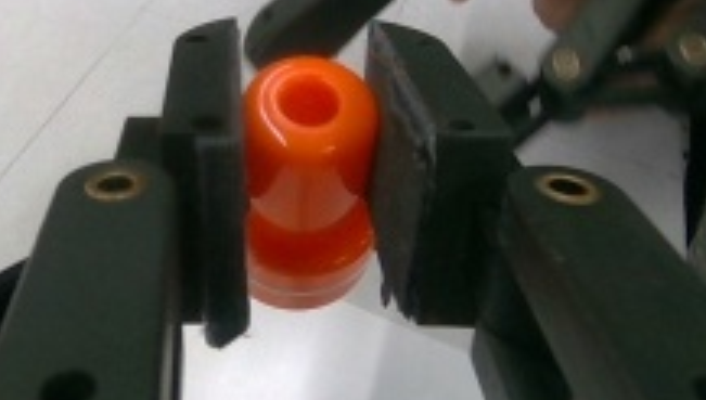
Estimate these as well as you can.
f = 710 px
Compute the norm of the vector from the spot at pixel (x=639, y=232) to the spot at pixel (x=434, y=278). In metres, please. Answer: The actual distance between the spot at pixel (x=639, y=232) and the spot at pixel (x=434, y=278) is close to 0.024 meters.
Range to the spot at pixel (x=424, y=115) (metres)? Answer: The z-distance from the camera to the spot at pixel (x=424, y=115) is 0.083 meters.
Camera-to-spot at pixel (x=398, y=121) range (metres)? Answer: From the viewpoint of this photo, the spot at pixel (x=398, y=121) is 0.091 meters away.
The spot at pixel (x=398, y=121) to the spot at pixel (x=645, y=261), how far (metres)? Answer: Measured point to point, the spot at pixel (x=398, y=121) and the spot at pixel (x=645, y=261) are 0.035 meters apart.
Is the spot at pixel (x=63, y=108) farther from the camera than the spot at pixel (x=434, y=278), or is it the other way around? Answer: Between the spot at pixel (x=63, y=108) and the spot at pixel (x=434, y=278), the object deeper in the scene is the spot at pixel (x=63, y=108).
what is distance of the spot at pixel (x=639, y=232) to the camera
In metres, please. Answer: Relative to the camera, the spot at pixel (x=639, y=232) sits at a depth of 0.072 meters.
